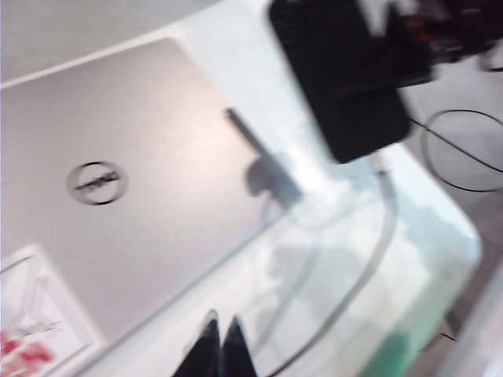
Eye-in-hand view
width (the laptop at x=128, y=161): 24.0 cm
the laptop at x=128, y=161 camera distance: 31.6 cm
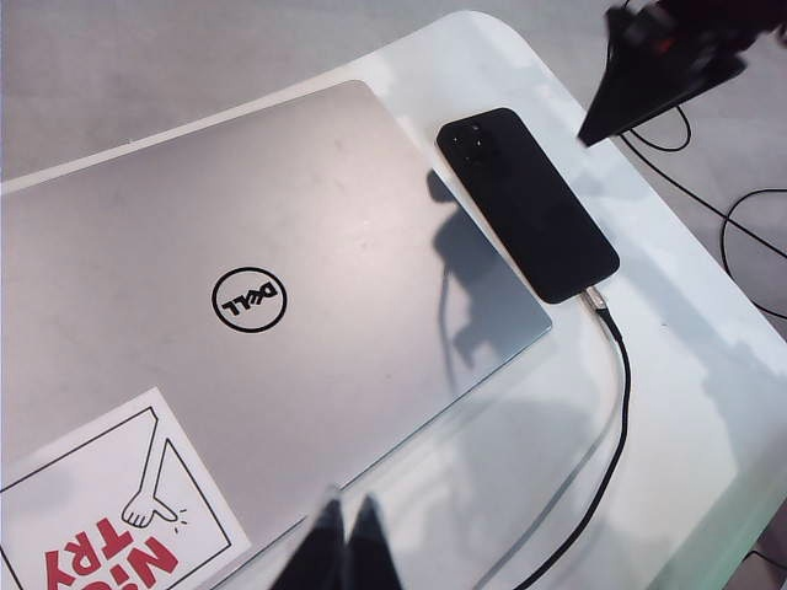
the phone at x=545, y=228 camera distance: 41.2 cm
